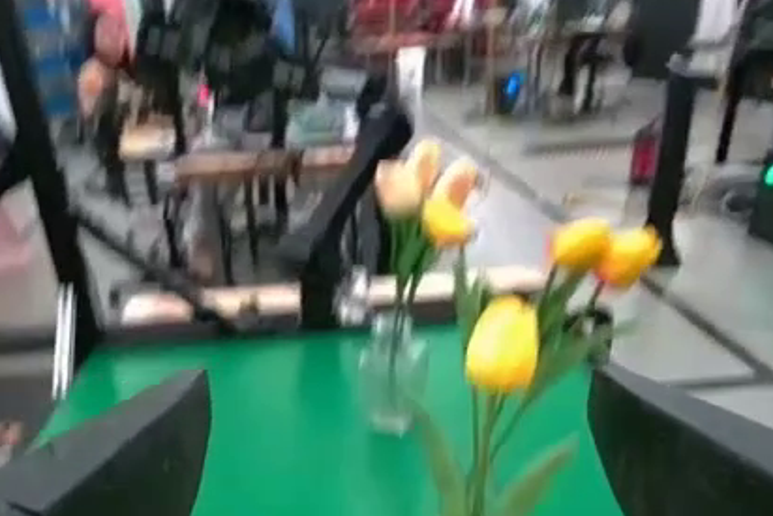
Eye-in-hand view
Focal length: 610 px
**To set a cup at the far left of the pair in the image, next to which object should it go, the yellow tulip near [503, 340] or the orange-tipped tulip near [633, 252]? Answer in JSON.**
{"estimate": "the yellow tulip"}

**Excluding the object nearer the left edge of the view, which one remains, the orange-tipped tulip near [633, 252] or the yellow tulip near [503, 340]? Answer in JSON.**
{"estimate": "the orange-tipped tulip"}

